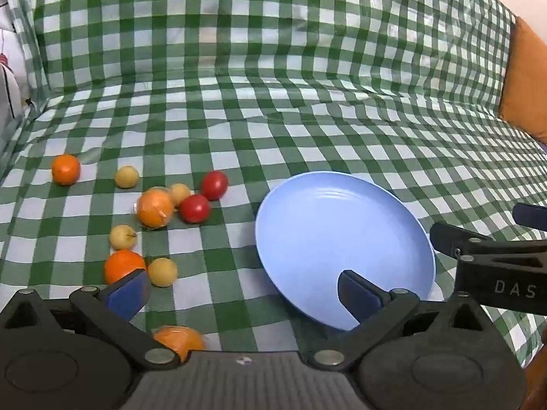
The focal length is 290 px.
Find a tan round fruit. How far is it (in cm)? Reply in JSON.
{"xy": [162, 269], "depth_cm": 24.2}
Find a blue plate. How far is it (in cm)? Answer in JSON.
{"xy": [321, 224], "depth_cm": 31.3}
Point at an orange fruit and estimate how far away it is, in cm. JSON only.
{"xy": [121, 262], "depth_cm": 22.6}
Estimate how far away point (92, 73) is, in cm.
46.1
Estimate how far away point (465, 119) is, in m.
0.606
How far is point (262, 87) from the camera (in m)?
0.512
